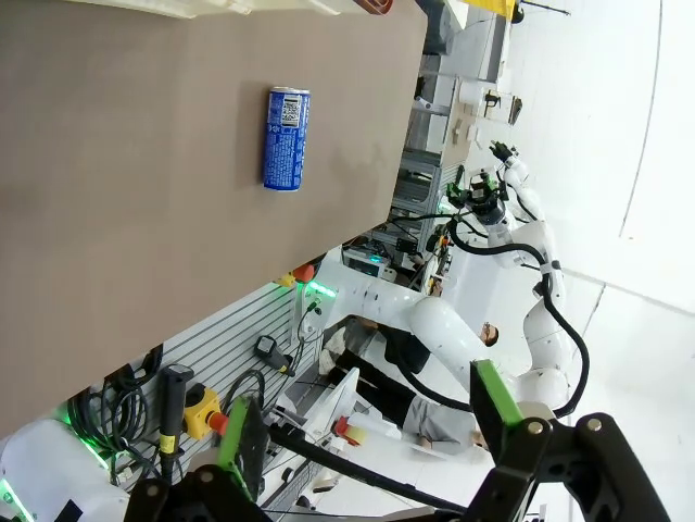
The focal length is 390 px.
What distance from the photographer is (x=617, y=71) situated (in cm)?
317.6

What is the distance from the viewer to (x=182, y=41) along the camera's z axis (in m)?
0.32

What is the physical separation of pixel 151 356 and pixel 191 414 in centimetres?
15.3

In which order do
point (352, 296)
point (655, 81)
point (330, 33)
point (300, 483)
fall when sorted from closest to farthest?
1. point (330, 33)
2. point (352, 296)
3. point (300, 483)
4. point (655, 81)

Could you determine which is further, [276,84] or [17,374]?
[276,84]

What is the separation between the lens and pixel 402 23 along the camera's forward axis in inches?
30.20

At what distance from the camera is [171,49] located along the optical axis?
30.9cm

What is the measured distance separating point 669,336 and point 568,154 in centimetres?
258.5

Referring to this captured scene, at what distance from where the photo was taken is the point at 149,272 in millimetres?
387

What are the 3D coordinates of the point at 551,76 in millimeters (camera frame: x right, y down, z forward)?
(2226, -2091, 3576)

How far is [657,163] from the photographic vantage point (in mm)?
3262

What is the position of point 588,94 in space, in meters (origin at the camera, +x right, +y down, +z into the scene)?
(2.610, -1.884, 3.442)

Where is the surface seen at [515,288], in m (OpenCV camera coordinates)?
(1.996, 0.255, 4.427)

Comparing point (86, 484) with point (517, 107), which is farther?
point (517, 107)

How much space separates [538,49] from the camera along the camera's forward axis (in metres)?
3.53

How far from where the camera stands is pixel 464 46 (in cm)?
352.0

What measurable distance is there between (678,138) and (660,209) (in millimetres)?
841

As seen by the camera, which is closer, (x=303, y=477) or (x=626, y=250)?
(x=303, y=477)

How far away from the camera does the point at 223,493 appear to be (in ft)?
0.29

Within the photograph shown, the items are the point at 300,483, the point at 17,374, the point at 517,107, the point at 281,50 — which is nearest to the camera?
the point at 17,374

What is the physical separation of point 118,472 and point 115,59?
59.9 cm

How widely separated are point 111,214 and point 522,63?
14.955ft
